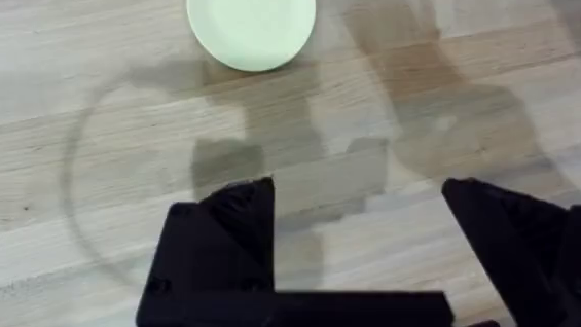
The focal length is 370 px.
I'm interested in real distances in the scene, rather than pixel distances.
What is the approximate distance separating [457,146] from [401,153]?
6.2cm

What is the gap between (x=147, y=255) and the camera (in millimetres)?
353

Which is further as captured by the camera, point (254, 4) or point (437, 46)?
point (437, 46)

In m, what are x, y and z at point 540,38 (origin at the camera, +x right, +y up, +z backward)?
(0.258, 0.129, -0.398)

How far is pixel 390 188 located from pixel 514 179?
5.63 inches

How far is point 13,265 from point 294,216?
262mm

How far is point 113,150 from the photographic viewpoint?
333 mm

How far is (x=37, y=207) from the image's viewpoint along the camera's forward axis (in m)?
0.327

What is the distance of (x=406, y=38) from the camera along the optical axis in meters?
0.370

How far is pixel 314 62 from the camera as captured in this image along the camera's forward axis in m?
0.356

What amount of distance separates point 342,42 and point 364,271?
23.5cm

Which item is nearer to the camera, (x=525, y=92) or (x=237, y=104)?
(x=237, y=104)

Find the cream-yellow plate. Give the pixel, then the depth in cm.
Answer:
(250, 17), 33.4 cm

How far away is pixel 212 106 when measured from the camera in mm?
344

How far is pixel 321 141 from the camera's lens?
0.369 m

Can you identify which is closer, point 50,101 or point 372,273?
point 50,101

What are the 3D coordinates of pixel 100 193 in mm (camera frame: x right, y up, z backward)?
(-174, -28, -336)

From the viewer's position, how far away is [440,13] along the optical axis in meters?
0.373
